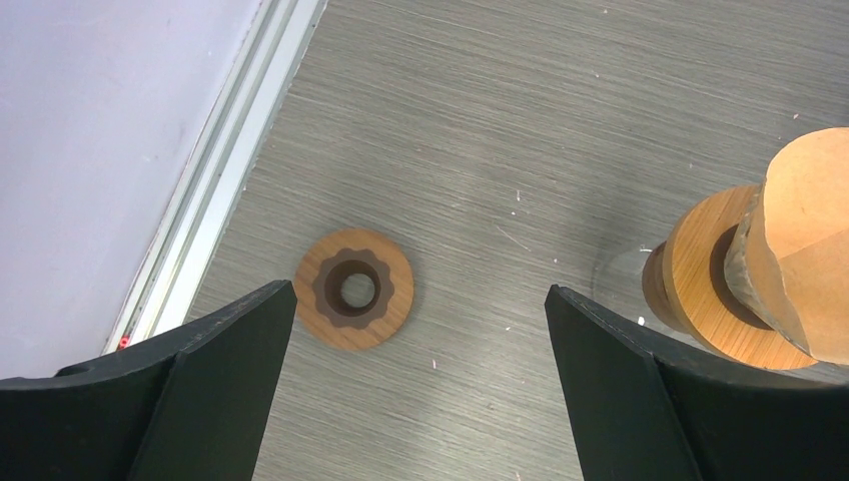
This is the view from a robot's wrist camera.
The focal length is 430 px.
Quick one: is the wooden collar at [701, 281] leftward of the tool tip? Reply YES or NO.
NO
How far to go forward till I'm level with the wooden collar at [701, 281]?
roughly 2.0 in
